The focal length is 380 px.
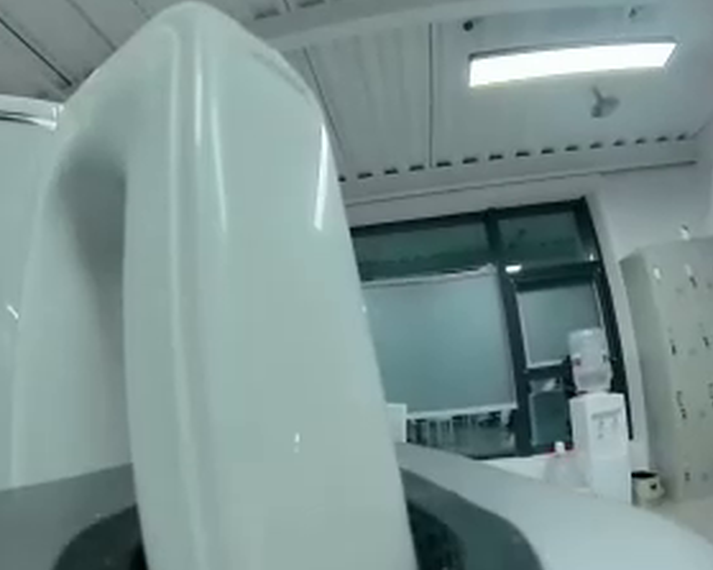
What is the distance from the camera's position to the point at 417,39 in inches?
77.81

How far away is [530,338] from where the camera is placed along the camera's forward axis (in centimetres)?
335.7

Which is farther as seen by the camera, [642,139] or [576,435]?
[642,139]

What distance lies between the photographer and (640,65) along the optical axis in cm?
169.1

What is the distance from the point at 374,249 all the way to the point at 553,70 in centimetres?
235.2

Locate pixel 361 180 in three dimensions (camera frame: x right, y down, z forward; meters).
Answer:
(0.058, -0.984, 3.530)

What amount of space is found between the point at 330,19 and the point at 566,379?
331.2cm

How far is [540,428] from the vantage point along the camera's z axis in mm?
3167

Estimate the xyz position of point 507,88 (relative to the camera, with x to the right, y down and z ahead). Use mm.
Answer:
(1085, -1349, 2431)

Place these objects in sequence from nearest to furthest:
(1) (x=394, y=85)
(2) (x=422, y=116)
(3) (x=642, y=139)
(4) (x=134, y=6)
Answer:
(4) (x=134, y=6) < (1) (x=394, y=85) < (2) (x=422, y=116) < (3) (x=642, y=139)

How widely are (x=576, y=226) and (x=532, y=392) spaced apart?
64.66 inches

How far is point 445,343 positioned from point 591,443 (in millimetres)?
1440

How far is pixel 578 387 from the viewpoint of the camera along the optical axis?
268.7 centimetres

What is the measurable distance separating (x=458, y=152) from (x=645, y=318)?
6.650 ft

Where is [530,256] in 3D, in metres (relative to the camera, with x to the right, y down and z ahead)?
(1.661, -0.248, 3.559)

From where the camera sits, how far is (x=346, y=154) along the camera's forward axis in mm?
3121

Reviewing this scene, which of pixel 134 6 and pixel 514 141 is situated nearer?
pixel 134 6

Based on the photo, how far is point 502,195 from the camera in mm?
3495

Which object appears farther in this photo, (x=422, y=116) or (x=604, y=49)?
(x=422, y=116)

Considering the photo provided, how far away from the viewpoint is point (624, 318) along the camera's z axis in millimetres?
3057

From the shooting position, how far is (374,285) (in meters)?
3.686

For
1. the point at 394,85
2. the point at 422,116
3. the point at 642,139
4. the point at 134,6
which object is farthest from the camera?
the point at 642,139

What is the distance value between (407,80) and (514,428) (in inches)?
113.93
